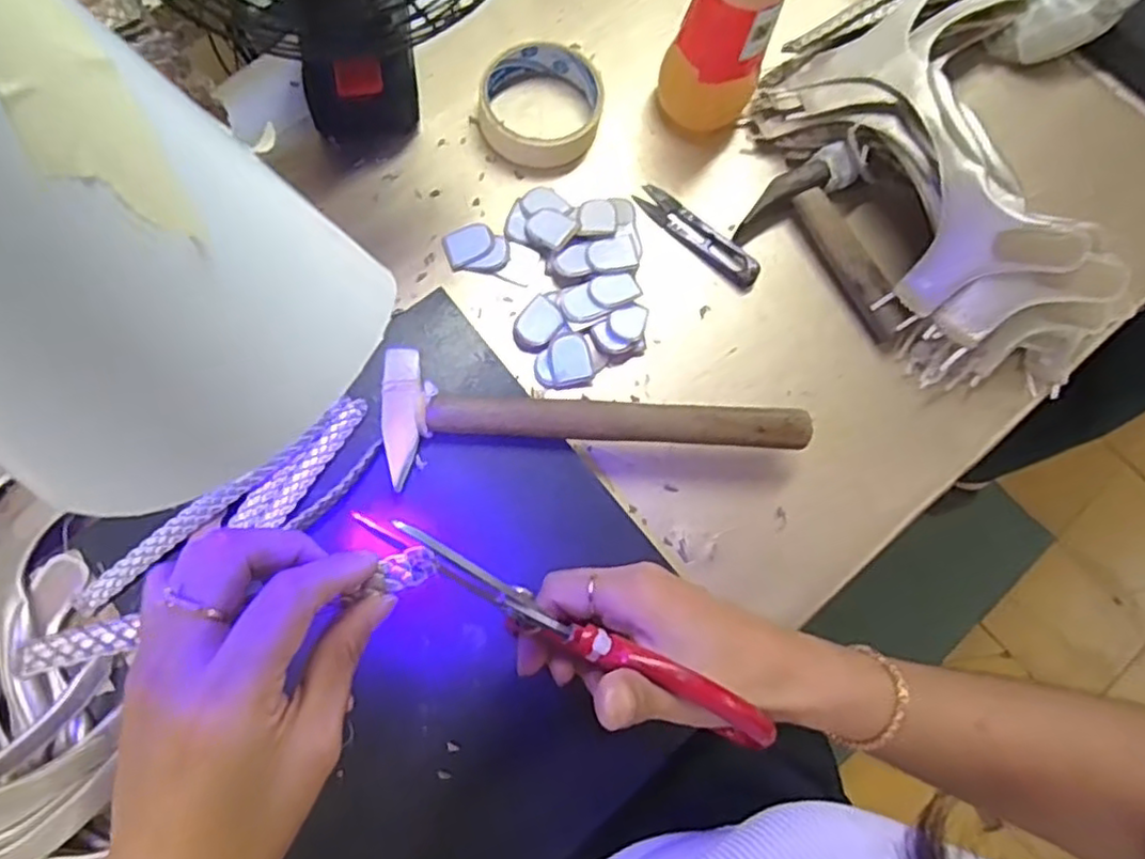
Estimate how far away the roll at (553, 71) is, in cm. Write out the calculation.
Endpoints: (542, 41), (542, 172)
Actual span: about 9.2 cm
Apparent span = 172 - 41 = 131 px
Focal length: about 720 px
Depth = focal length * actual span / apparent span = 720 * 9.2 / 131 = 50.6 cm
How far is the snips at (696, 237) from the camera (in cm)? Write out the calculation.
Endpoints: (634, 195), (754, 284)
Actual span: about 10.2 cm
Apparent span = sqrt((754 - 634)^2 + (284 - 195)^2) = 149 px
Depth = focal length * actual span / apparent span = 720 * 10.2 / 149 = 49.3 cm
